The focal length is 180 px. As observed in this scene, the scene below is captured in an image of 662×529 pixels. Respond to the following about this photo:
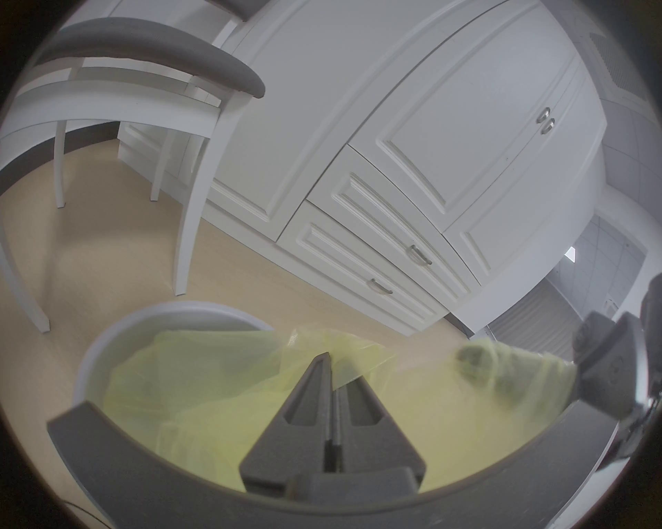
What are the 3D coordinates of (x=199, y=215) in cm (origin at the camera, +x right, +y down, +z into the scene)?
(-20.8, -7.9, 23.8)

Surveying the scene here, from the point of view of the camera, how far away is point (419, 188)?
1.456 ft

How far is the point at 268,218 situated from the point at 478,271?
0.805 meters

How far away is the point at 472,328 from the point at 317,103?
2.503 meters

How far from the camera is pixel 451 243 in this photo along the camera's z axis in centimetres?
53.3

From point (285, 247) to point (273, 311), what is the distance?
0.684ft

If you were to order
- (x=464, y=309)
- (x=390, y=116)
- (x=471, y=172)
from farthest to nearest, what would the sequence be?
(x=464, y=309) > (x=471, y=172) > (x=390, y=116)

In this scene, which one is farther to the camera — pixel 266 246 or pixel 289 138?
pixel 266 246

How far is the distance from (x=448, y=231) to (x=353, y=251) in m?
0.323

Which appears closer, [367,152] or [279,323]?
[367,152]

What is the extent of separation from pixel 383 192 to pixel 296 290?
0.415m

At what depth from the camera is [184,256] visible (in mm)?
273

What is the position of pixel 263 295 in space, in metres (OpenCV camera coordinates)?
(-0.196, 0.088, 0.503)

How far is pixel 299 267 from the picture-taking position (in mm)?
624

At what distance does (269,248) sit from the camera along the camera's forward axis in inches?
23.04

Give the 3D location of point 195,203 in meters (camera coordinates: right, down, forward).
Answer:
(-0.200, -0.092, 0.218)

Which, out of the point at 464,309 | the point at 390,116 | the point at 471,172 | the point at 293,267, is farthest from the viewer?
the point at 464,309

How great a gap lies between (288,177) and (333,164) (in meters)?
0.128

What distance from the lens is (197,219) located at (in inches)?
9.46

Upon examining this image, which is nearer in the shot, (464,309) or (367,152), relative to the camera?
(367,152)

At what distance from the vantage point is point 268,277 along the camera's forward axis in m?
0.563

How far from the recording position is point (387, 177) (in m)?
0.437

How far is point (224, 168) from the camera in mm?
427
